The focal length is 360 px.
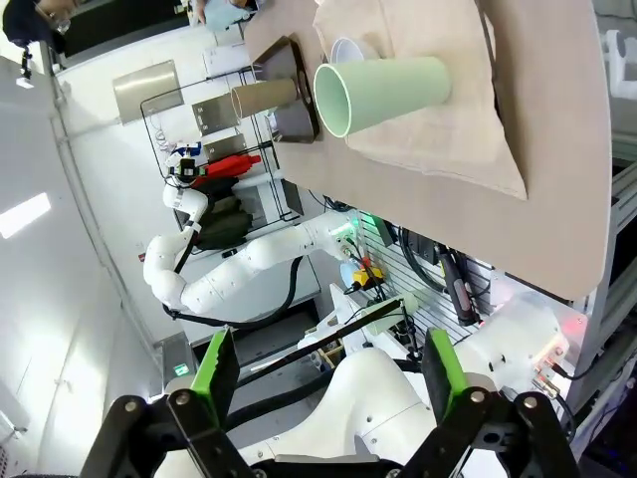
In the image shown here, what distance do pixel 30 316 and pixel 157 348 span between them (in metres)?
2.805

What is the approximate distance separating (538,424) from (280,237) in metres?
1.130

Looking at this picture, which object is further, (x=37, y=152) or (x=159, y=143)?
(x=159, y=143)

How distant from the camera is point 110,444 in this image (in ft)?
0.245

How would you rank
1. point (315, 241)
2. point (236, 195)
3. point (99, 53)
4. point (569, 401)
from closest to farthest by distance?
point (569, 401) → point (315, 241) → point (99, 53) → point (236, 195)

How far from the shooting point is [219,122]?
13.943ft

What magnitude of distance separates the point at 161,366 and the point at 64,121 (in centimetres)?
338.3

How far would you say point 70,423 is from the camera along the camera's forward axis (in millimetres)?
1895

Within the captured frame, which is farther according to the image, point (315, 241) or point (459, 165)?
point (315, 241)

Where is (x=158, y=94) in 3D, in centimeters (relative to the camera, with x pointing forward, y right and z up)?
(377.5, -197.7, 184.1)

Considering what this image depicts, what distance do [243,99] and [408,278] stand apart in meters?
0.675

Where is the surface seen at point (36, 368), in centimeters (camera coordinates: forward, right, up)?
(180.0, -194.6, -82.6)

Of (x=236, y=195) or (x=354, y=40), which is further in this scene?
(x=236, y=195)

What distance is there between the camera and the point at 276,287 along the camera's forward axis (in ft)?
16.444

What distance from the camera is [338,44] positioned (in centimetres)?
51.9

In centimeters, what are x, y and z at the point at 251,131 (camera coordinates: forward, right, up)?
(445.1, -92.7, 148.9)

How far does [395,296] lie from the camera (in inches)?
41.75

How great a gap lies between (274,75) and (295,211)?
394.2 centimetres

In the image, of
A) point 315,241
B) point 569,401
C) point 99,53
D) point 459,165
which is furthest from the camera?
point 99,53

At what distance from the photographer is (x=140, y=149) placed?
3.920 metres

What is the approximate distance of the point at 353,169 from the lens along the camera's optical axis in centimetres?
78.1

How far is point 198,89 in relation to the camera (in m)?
3.962

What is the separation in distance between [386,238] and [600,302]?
651 millimetres
